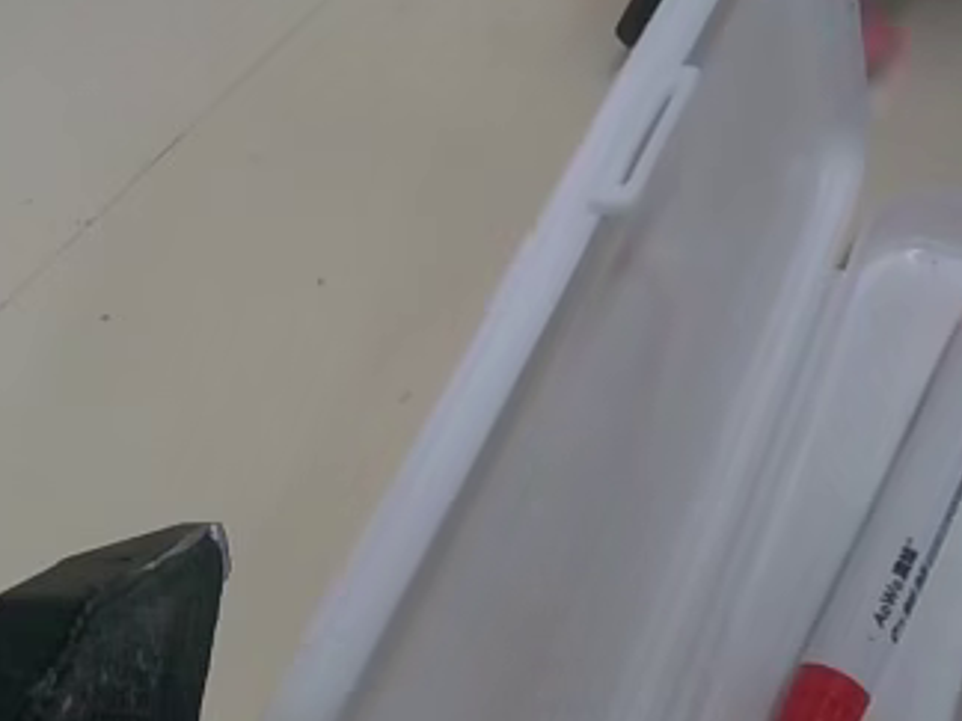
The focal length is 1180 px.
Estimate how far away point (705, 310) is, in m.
0.210
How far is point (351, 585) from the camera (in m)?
0.115
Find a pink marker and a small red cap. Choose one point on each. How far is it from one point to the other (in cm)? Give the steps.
Pink marker: pixel (877, 588), depth ≈ 21.3 cm
Small red cap: pixel (823, 704), depth ≈ 20.1 cm
Difference across the image ≈ 2.2 cm
Depth difference = 21.3 - 20.1 = 1.2 cm
Straight-line distance = sqrt(difference across the image^2 + depth difference^2) = sqrt(2.2^2 + 1.2^2) = 2.5 cm
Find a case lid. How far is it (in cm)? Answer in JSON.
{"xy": [627, 366], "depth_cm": 18.0}
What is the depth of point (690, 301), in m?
0.201
